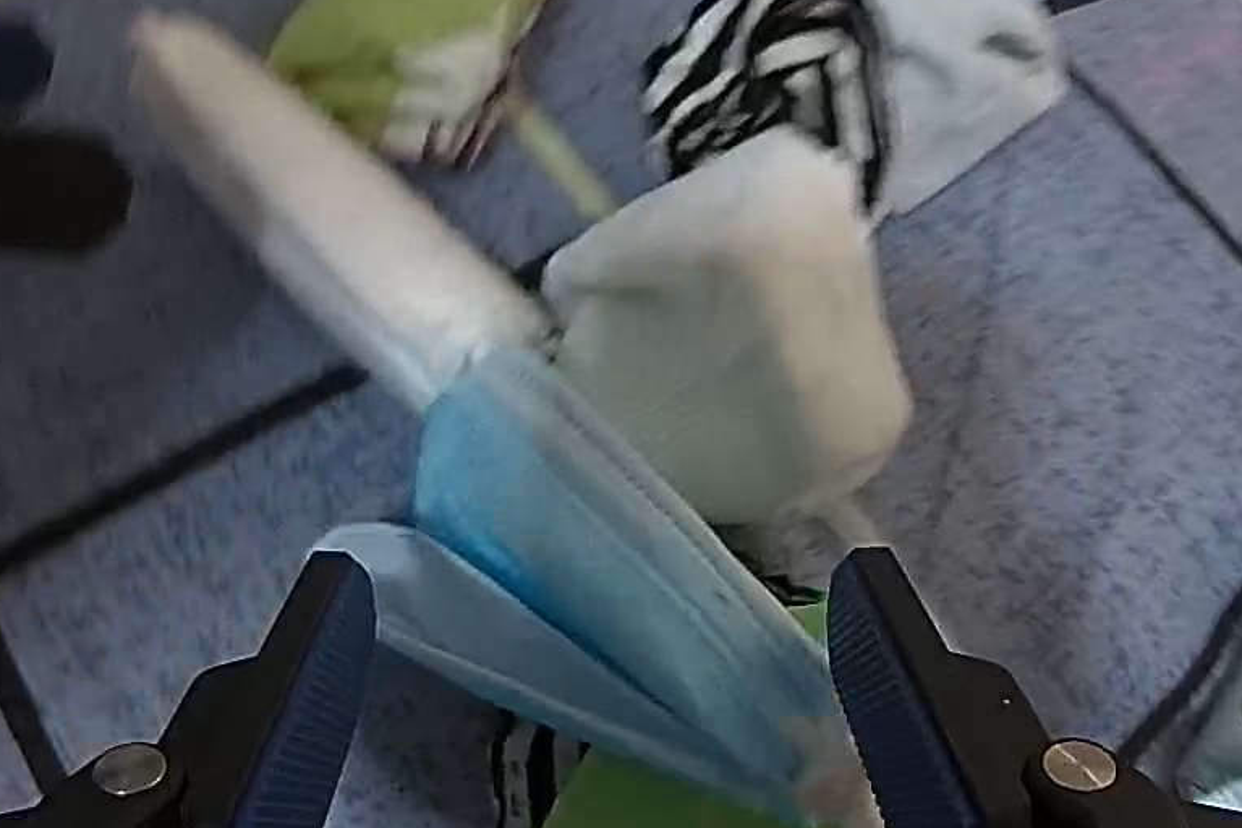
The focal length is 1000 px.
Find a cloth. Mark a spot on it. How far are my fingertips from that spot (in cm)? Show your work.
Where the fingertips would meet: pixel (602, 588), depth ≈ 12.9 cm
Cloth: pixel (719, 313), depth ≈ 16.6 cm
Ahead = object depth - fingertip depth = 16.6 - 12.9 = 3.7 cm
Right of the fingertips ≈ 2.0 cm
Down from the fingertips ≈ -3.7 cm
Distance = √(ahead² + right² + down²) = √(3.7² + 2.0² + (-3.7)²) = 5.6 cm
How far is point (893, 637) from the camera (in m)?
0.096
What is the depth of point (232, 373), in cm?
19.1
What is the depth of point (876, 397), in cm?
17.0
